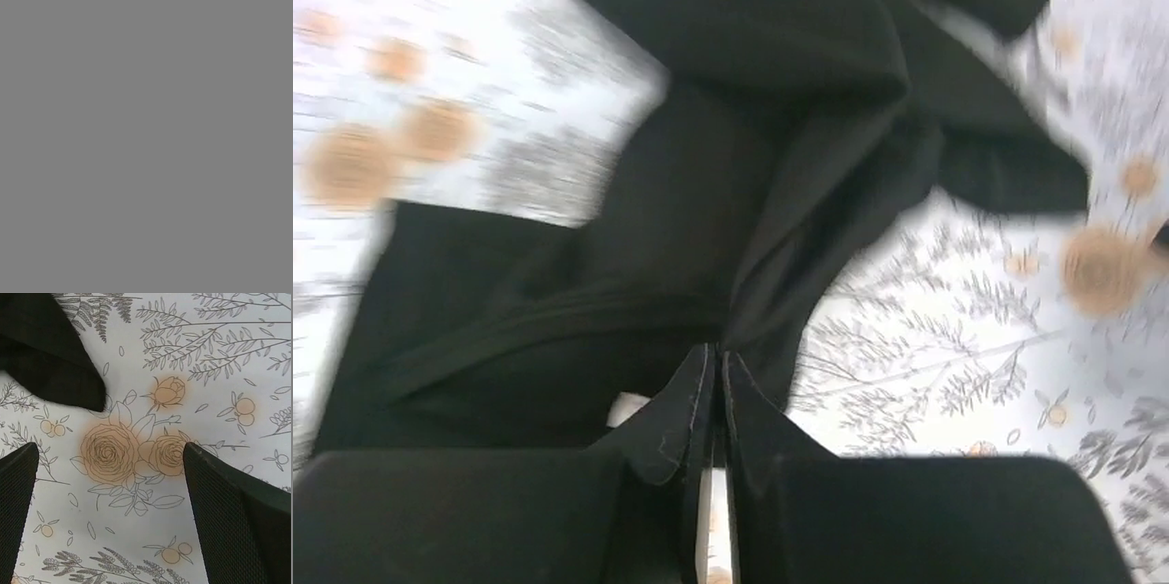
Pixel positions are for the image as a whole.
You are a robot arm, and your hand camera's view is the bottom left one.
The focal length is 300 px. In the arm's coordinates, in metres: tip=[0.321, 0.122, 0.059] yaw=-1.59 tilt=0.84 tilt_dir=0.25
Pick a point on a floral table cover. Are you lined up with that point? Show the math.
Floral table cover: pixel (251, 338)
Going straight down, the gripper lands at: (131, 435)
Offset right in the picture ≈ 0.069 m
Offset up in the picture ≈ 0.058 m
Picture right, in the arm's axes = (cos(yaw), sin(yaw)) = (cos(-1.59), sin(-1.59)) = (-0.019, -1.000)
Picture up, in the arm's axes = (-sin(yaw), cos(yaw)) = (1.000, -0.019)
Move = offset right × picture right + offset up × picture up = 0.069 × (-0.019, -1.000) + 0.058 × (1.000, -0.019) = (0.057, -0.070) m
Target = tip + move = (0.321, 0.122) + (0.057, -0.070) = (0.378, 0.052) m
Length of the move = √(0.057² + (-0.070)²) = 0.090 m
Lined up (within 0.02 m)? 0.090 ≥ 0.02, so no
